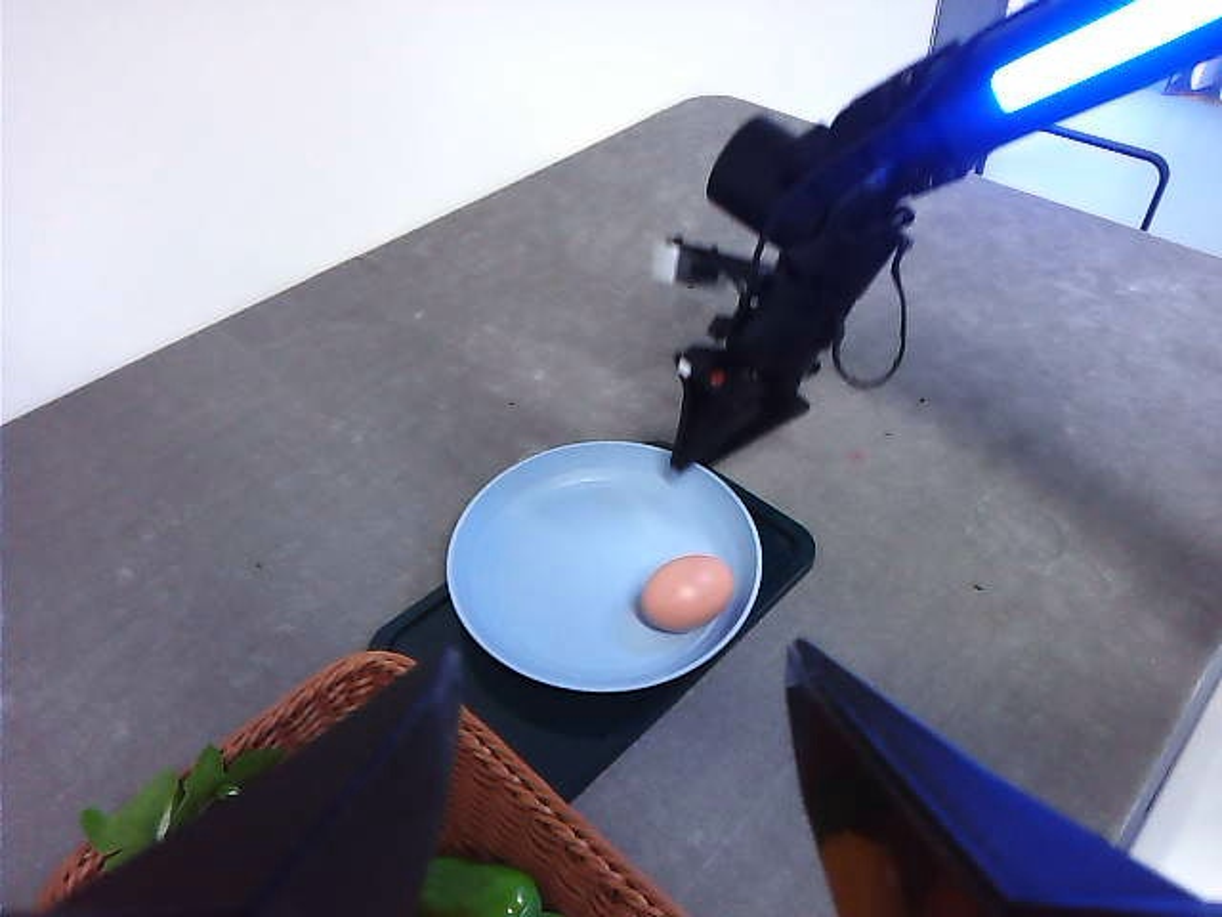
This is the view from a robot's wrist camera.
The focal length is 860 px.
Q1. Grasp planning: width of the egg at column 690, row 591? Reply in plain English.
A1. The egg at column 690, row 591: about 4.3 cm.

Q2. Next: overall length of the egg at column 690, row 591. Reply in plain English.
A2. 6.2 cm, roughly.

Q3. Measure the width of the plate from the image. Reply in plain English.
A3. My estimate is 20.4 cm.

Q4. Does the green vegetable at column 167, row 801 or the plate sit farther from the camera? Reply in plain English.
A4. The farther one is the plate.

